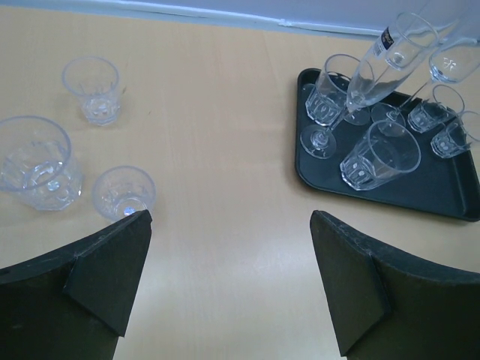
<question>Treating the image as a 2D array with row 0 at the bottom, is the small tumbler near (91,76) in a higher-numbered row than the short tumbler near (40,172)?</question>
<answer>yes</answer>
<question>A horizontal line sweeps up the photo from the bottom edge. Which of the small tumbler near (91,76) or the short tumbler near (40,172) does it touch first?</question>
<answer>the short tumbler</answer>
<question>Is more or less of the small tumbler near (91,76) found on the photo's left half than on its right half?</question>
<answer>more</answer>
